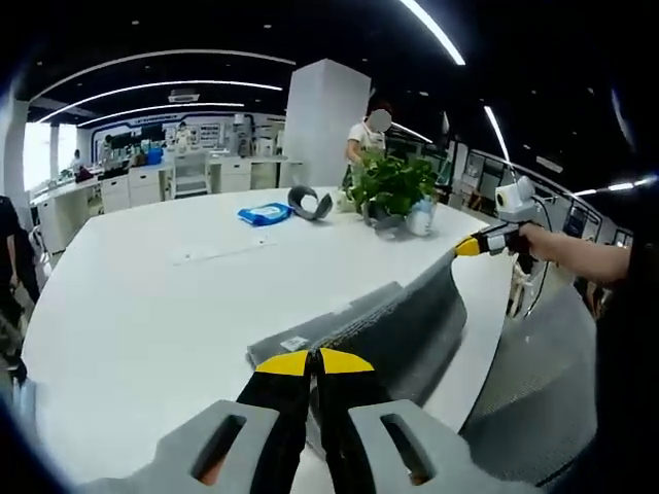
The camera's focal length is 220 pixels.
(1) For the small label at pixel (295, 344) and the grey towel at pixel (381, 329), whose distance to the camera is larger?
Solution: the small label
(2) What is the distance between the white desk at pixel (154, 309) and the blue packet at pixel (265, 214), measured point to point? Spell it out.
Solution: four hundred eighty-two millimetres
(3) How much extra depth does the blue packet at pixel (265, 214) have over the white desk at pixel (154, 309)? Spell it out.
Solution: four hundred sixteen millimetres
(4) What's the range from the camera to the potted plant at pixel (391, 187)? Spell it out.
Solution: seven hundred forty-six millimetres
